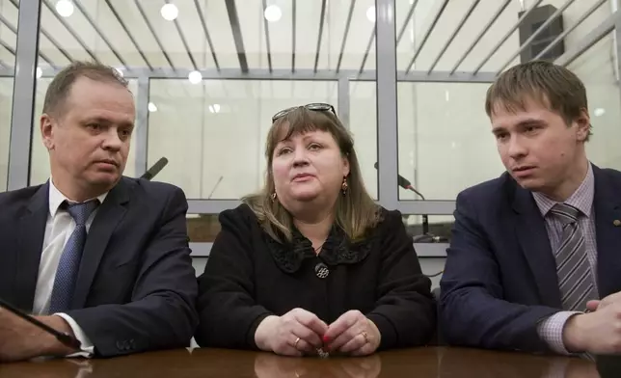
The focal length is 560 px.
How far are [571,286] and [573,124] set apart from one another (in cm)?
41

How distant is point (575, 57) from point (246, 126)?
5.91 feet

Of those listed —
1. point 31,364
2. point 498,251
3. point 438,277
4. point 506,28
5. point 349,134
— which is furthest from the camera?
point 506,28

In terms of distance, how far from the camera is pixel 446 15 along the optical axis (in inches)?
119

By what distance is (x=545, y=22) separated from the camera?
301cm

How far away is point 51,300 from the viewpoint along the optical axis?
1.39 metres

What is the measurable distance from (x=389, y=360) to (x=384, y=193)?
168 centimetres

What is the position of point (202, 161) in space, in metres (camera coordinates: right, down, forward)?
(-0.62, -0.16, 3.23)

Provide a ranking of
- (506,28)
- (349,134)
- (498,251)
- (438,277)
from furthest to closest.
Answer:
(506,28), (438,277), (349,134), (498,251)

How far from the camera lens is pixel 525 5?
2977 mm

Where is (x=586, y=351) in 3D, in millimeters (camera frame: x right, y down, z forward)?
(538, 317, 1097)

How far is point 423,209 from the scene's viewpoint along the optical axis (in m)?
2.75

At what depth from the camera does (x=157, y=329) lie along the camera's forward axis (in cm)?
125

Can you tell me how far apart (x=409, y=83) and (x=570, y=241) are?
166cm

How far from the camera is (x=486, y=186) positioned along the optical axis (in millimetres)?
1626

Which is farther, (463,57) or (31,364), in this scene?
(463,57)

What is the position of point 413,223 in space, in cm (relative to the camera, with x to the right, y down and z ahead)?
(51, 17, 277)

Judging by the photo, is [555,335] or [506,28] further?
[506,28]

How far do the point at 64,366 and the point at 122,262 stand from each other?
484 millimetres

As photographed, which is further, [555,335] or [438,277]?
[438,277]

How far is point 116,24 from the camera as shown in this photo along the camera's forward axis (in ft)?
10.4

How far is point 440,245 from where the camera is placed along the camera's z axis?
2.68m

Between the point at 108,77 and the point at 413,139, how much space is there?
172 cm
